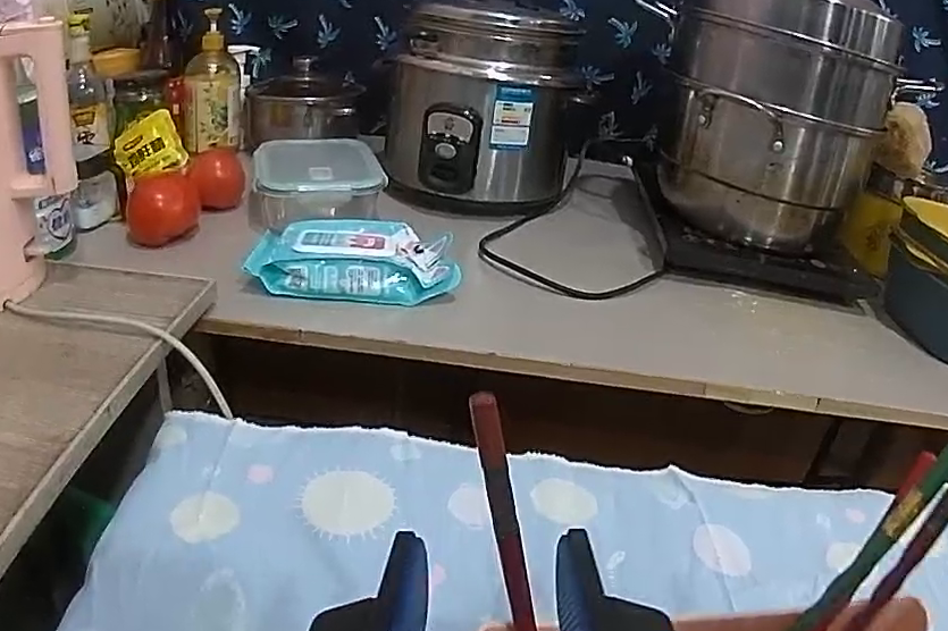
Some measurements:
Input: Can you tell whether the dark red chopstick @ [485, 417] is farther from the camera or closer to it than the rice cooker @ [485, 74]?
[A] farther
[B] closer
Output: B
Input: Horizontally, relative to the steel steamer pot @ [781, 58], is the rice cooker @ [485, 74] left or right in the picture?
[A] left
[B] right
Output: A
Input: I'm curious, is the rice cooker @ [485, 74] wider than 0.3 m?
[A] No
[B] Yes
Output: A
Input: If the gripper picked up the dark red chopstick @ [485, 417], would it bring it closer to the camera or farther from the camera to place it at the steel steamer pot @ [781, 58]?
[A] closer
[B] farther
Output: B
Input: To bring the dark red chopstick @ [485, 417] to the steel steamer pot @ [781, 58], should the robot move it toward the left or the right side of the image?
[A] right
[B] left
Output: A
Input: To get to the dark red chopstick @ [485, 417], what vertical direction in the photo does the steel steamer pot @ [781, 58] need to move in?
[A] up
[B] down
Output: B
